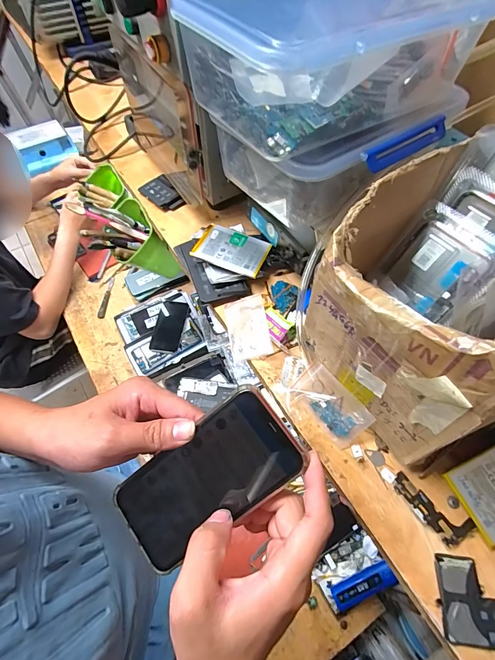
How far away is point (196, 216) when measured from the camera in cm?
51.1

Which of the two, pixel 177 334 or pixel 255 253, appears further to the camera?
pixel 177 334

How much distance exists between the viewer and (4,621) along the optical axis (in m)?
0.21

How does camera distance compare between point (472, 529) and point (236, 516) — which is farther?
point (472, 529)

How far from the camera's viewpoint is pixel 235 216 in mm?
517

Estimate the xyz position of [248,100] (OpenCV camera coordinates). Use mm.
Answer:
(1, -191, 285)

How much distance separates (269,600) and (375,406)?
0.18 m

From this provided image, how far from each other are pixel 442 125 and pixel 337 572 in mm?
692

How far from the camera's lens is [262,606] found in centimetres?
19.8

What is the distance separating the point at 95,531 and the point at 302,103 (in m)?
0.41

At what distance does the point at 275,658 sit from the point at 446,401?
0.60 meters

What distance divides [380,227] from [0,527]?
37.3 centimetres

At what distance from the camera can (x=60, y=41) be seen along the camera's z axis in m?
0.73

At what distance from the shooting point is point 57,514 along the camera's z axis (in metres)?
0.27

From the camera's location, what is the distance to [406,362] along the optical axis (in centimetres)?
24.5

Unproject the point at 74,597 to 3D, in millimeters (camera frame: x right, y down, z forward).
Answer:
(-131, 202, 252)

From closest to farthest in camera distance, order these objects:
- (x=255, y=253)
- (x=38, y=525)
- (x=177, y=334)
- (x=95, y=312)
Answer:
(x=38, y=525), (x=255, y=253), (x=177, y=334), (x=95, y=312)

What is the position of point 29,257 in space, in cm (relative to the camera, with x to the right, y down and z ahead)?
(-119.0, -39.6, 184.1)

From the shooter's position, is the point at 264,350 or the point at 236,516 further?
the point at 264,350

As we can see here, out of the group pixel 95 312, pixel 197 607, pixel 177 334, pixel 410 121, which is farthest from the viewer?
pixel 95 312

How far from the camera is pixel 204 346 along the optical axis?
803mm

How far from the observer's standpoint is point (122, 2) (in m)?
0.29

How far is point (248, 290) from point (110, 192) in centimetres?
37.8
